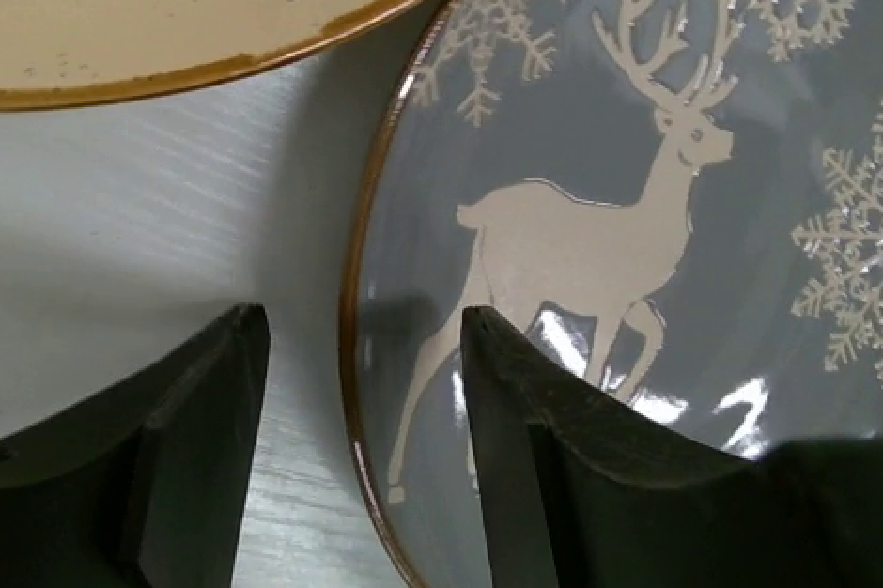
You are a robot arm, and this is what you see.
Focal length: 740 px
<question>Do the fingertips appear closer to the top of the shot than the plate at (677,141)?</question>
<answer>No.</answer>
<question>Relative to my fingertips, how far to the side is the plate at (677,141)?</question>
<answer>Close to 78 millimetres right.</answer>
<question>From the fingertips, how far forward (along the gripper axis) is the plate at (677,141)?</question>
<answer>51 millimetres ahead.</answer>
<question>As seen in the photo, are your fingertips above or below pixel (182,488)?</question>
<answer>In the photo, the fingertips are above pixel (182,488).</answer>
